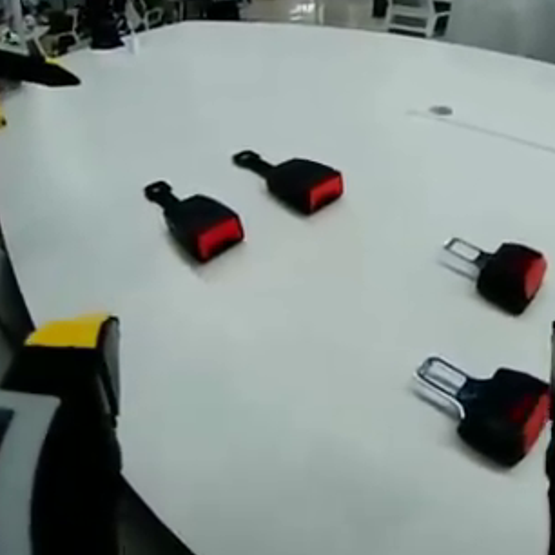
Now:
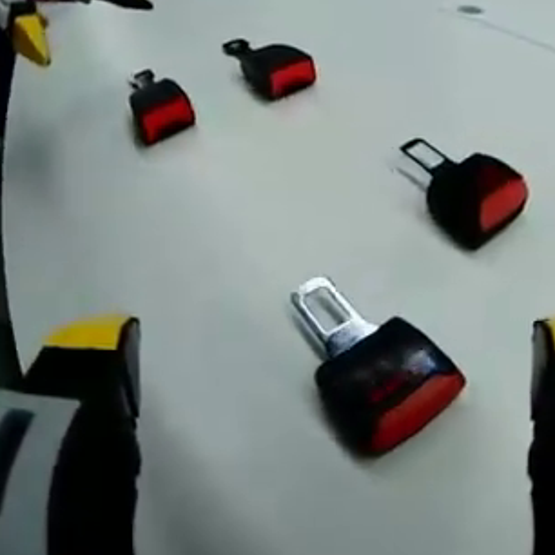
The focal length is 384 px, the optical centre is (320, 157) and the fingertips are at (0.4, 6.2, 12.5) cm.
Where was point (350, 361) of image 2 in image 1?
[484, 405]
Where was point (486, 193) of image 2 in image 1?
[526, 271]
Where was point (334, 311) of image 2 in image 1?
[452, 374]
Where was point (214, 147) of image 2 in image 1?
[273, 260]
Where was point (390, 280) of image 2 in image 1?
[471, 347]
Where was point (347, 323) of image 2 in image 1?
[466, 381]
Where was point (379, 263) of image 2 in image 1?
[459, 337]
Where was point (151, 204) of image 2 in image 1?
[235, 320]
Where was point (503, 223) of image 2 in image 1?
[536, 291]
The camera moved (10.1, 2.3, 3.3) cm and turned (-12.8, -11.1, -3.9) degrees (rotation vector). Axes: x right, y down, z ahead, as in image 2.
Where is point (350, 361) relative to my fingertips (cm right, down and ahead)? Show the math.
Match in image 1: (484, 405)
Lens distortion: too large to triangulate
Depth ≈ 13.6 cm
Right of the camera ≈ 1.2 cm
Down from the camera ≈ 8.1 cm
Offset = (right, down, depth) - fingertips = (1.2, 8.1, 13.6) - (0.4, 6.2, 12.5) = (0.8, 1.9, 1.1) cm
Between the fingers? no
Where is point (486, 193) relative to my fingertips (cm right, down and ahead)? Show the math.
Match in image 1: (526, 271)
Lens distortion: too large to triangulate
Depth ≈ 19.3 cm
Right of the camera ≈ 9.0 cm
Down from the camera ≈ 1.9 cm
Offset = (right, down, depth) - fingertips = (9.0, 1.9, 19.3) - (0.4, 6.2, 12.5) = (8.6, -4.3, 6.8) cm
Between the fingers? no
